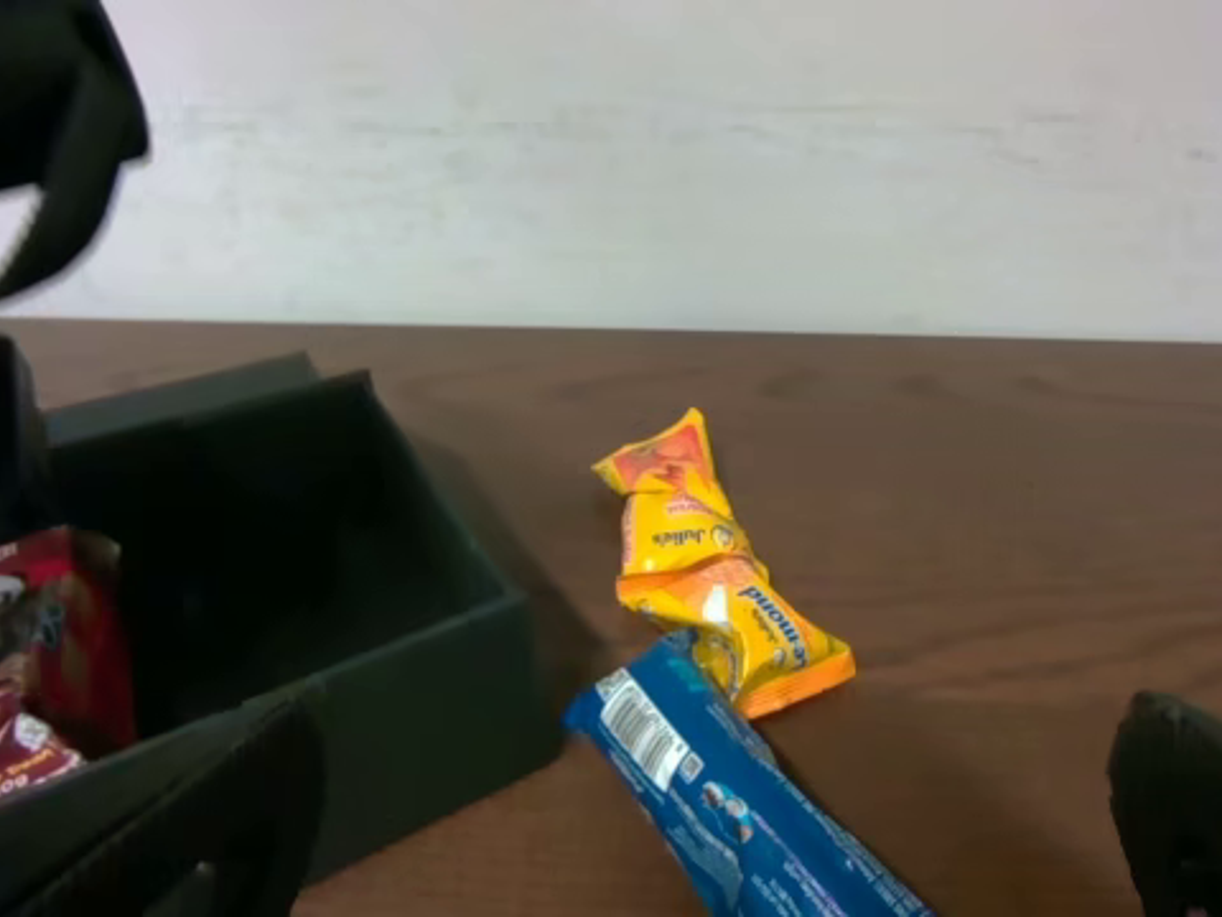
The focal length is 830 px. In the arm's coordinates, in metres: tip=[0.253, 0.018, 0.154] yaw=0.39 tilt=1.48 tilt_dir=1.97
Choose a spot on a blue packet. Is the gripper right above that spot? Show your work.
Blue packet: at (772, 862)
Spot straight below the gripper: below the picture
Gap right in the picture ≈ 0.013 m
Gap up in the picture ≈ 0.071 m
Picture right, in the arm's axes = (cos(yaw), sin(yaw)) = (cos(0.39), sin(0.39)) = (0.925, 0.380)
Picture up, in the arm's axes = (-sin(yaw), cos(yaw)) = (-0.380, 0.925)
Move = gap right × picture right + gap up × picture up = 0.013 × (0.925, 0.380) + 0.071 × (-0.380, 0.925) = (-0.015, 0.071) m
Goal = tip + move = (0.253, 0.018) + (-0.015, 0.071) = (0.238, 0.089) m
Length of the move = √((-0.015)² + 0.071²) = 0.073 m
Lined up (within 0.02 m)? 0.073 ≥ 0.02, so no
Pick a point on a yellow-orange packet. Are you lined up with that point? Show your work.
Yellow-orange packet: at (693, 584)
Spot straight below the gripper: below the picture
Gap right in the picture ≈ -0.011 m
Gap up in the picture ≈ 0.187 m
Picture right, in the arm's axes = (cos(yaw), sin(yaw)) = (cos(0.39), sin(0.39)) = (0.925, 0.380)
Picture up, in the arm's axes = (-sin(yaw), cos(yaw)) = (-0.380, 0.925)
Move = gap right × picture right + gap up × picture up = -0.011 × (0.925, 0.380) + 0.187 × (-0.380, 0.925) = (-0.081, 0.169) m
Goal = tip + move = (0.253, 0.018) + (-0.081, 0.169) = (0.172, 0.187) m
Length of the move = √((-0.081)² + 0.169²) = 0.187 m
Lined up (within 0.02 m)? 0.187 ≥ 0.02, so no
